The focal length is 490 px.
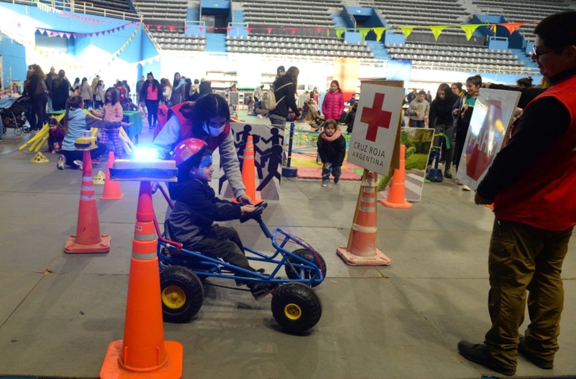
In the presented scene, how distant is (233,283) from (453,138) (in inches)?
273

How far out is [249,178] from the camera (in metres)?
6.75

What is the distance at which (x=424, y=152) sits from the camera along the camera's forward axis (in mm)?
7941

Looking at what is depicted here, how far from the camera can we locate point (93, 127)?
937 centimetres

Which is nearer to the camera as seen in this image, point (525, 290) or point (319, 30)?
point (525, 290)

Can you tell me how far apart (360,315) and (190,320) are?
49.5 inches

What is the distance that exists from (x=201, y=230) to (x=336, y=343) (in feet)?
4.09

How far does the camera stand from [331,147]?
8328mm

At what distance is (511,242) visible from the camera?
292 centimetres

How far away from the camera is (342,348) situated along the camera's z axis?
321 cm

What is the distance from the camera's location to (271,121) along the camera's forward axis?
31.5 ft

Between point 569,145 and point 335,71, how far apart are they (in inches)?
828

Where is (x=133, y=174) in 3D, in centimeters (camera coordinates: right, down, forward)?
(-81, -8, 260)

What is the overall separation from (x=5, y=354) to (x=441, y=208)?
6.13 metres

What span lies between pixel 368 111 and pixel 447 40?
33137 mm

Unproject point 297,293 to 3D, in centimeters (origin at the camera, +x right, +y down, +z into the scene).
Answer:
(7, 70, 333)

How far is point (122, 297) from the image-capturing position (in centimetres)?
376

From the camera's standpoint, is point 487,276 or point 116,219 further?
point 116,219

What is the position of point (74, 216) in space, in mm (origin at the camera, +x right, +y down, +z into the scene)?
(-2536, 317, 5863)

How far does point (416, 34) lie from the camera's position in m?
34.8

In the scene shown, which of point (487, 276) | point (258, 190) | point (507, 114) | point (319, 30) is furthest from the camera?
point (319, 30)

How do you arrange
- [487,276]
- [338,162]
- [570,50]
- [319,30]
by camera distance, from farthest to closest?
[319,30] → [338,162] → [487,276] → [570,50]

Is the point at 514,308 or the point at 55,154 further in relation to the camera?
the point at 55,154
